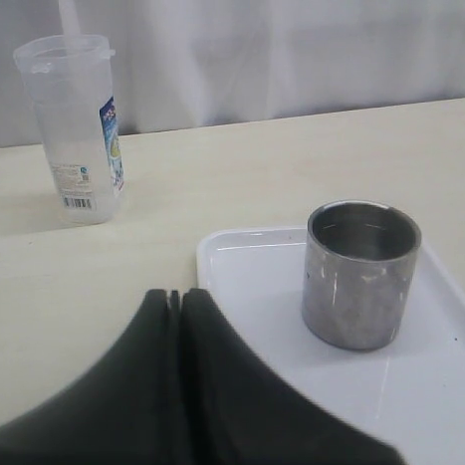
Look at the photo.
When the white tray and the blue-white label are compared by camera distance, the farther is the blue-white label.
Measured end to end, the brushed-steel cup is approximately 102 mm.
